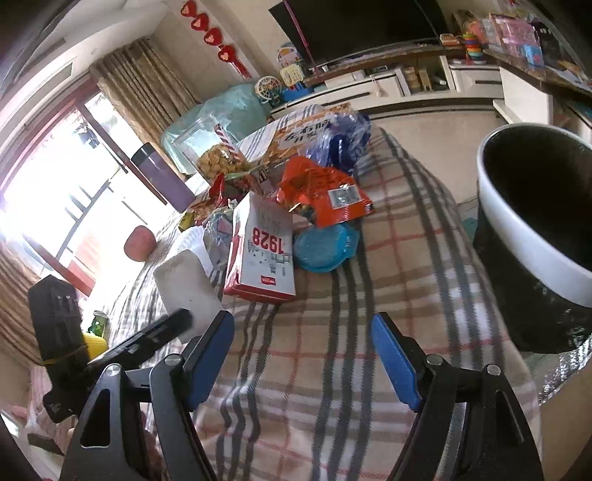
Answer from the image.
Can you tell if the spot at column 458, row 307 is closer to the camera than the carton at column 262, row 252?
yes
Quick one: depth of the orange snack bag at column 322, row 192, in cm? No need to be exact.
Looks like 17 cm.
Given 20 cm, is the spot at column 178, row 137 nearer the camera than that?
no
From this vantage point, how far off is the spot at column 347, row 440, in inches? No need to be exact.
Around 4 in.
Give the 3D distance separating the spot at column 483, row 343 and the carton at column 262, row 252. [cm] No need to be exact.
I get 16 cm.
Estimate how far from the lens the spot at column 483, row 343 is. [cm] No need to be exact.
Approximately 8 cm.
